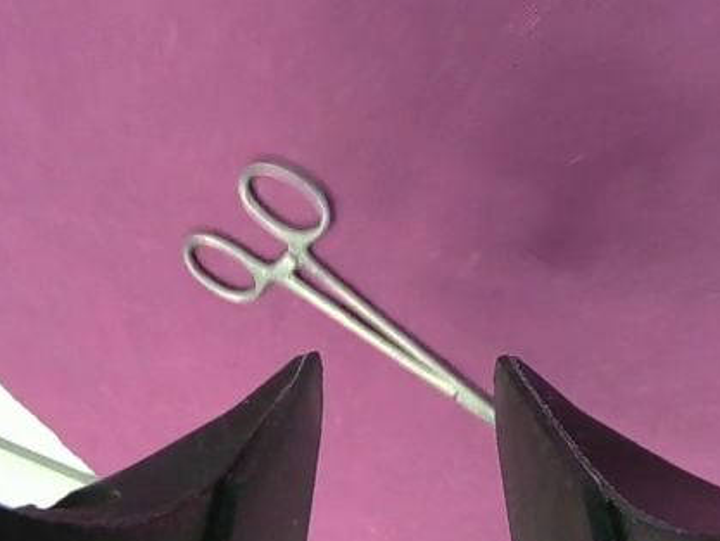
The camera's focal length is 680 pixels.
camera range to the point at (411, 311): 0.191 meters
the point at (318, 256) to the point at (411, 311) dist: 0.030 meters
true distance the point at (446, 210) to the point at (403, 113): 0.027 meters
